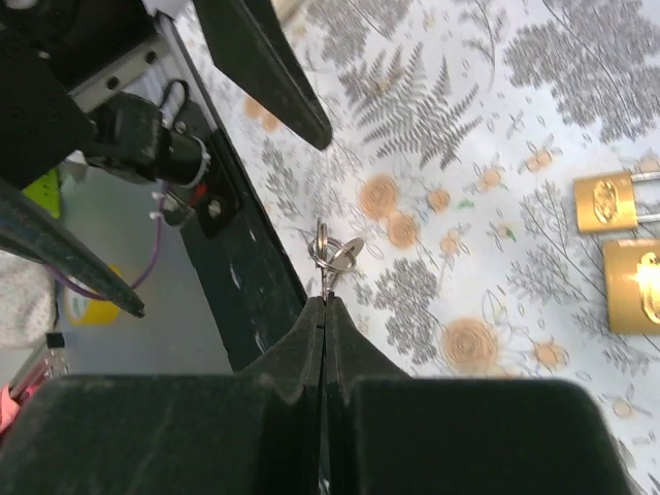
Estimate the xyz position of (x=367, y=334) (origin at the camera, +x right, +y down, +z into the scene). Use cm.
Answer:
(3.2, 7.2, 35.2)

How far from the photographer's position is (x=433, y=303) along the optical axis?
0.320m

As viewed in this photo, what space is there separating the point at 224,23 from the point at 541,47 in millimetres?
251

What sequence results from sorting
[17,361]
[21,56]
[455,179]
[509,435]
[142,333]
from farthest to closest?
[17,361] → [142,333] → [455,179] → [21,56] → [509,435]

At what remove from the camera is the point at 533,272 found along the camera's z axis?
0.280 m

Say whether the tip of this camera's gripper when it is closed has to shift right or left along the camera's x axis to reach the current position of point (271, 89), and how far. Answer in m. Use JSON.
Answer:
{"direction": "left", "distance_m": 0.021}

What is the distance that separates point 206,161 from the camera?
497 millimetres

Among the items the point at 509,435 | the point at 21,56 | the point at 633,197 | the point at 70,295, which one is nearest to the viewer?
the point at 509,435

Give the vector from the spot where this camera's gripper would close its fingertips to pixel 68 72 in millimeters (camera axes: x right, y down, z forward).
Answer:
(-104, -91, 11)

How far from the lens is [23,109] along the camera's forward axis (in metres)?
0.142

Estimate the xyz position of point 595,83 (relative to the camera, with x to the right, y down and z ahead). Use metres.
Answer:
(0.179, -0.114, 0.270)

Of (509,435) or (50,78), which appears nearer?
(509,435)

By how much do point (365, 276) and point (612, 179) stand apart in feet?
0.635

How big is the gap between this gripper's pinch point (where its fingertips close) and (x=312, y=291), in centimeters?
24.3

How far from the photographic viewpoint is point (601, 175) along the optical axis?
0.253 m

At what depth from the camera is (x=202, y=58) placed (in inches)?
21.84

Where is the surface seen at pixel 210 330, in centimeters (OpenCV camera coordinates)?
(-14.1, 9.3, 47.8)

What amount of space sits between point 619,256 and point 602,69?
128mm

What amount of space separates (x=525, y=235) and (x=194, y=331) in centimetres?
38.7

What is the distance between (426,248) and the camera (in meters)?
0.329

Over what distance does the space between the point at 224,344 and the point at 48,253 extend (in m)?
0.361

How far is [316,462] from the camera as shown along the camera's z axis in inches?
2.49

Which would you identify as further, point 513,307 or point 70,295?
point 70,295

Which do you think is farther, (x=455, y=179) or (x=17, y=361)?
(x=17, y=361)

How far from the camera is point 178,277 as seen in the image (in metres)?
0.529

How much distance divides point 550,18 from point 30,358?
3.044ft

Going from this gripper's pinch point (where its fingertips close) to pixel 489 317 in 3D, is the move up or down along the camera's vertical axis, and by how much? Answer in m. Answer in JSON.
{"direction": "down", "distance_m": 0.028}
